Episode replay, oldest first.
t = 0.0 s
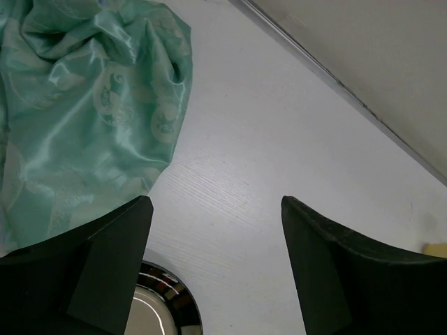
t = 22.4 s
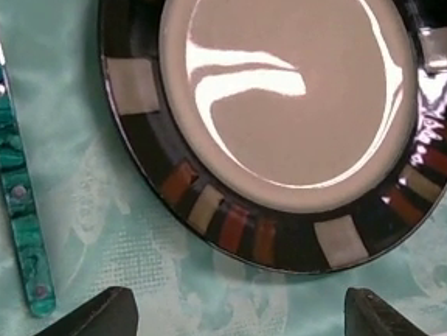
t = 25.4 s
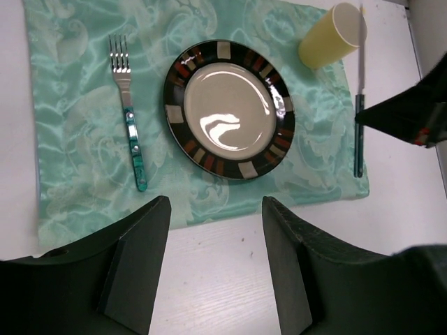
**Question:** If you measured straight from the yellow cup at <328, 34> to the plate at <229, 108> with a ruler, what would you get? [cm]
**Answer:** 20.5 cm

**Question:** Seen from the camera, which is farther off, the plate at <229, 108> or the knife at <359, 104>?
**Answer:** the plate

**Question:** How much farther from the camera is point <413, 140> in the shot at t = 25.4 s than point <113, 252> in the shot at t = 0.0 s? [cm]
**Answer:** 20.6 cm

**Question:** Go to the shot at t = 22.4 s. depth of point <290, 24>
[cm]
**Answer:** 34.4 cm

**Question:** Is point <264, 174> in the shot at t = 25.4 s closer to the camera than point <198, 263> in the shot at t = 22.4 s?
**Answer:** no

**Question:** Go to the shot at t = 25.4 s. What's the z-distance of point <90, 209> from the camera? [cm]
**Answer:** 34.0 cm

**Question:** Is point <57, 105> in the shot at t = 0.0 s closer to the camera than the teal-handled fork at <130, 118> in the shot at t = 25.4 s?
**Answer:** yes

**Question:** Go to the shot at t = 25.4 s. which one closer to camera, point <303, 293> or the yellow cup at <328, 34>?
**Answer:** point <303, 293>

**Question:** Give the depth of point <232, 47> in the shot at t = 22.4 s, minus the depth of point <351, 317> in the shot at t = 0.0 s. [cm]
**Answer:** 25.8 cm

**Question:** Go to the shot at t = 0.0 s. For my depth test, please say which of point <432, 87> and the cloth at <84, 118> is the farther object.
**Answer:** point <432, 87>

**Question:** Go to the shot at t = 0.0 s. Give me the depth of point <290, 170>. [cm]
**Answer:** 47.9 cm

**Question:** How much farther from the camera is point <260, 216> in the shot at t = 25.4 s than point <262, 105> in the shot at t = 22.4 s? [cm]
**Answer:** 11.1 cm

